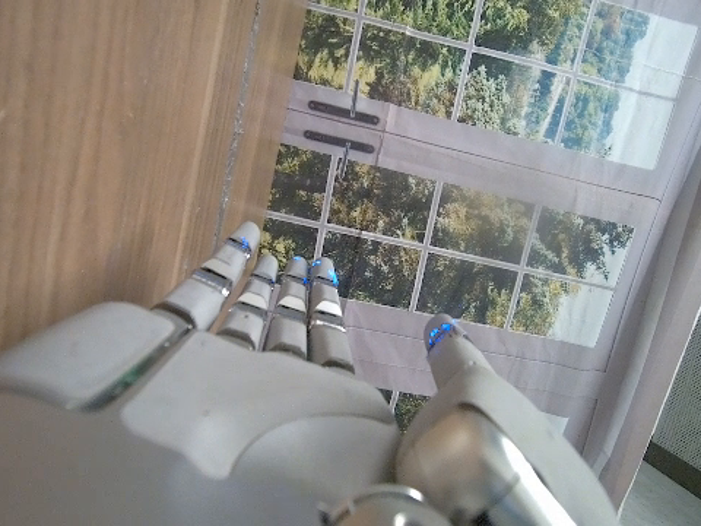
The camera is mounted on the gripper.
### What's the z-distance of pixel x=247, y=21 from the camera? Measure in inches. Format: JSON
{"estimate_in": 11.3}

### What's the z-distance of pixel x=355, y=133 from the camera? Measure in inches. Format: JSON
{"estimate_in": 23.0}

### What's the z-distance of pixel x=351, y=105 from the camera? Measure in inches. Format: JSON
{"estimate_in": 22.8}

### What's the z-distance of pixel x=495, y=92 from the camera? Measure in inches. Format: JSON
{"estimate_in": 23.5}

